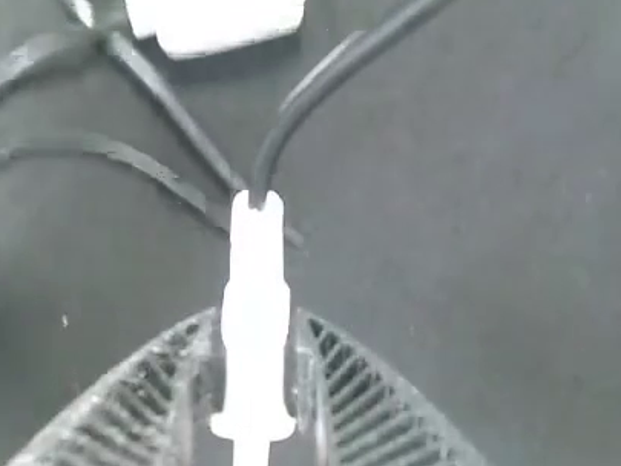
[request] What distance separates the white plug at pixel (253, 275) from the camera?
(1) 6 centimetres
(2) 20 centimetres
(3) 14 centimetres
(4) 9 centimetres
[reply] (3) 14 centimetres
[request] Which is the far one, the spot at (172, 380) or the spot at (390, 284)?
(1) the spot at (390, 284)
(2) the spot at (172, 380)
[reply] (1) the spot at (390, 284)
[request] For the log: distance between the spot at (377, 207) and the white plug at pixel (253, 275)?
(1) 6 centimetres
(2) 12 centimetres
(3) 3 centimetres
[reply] (2) 12 centimetres
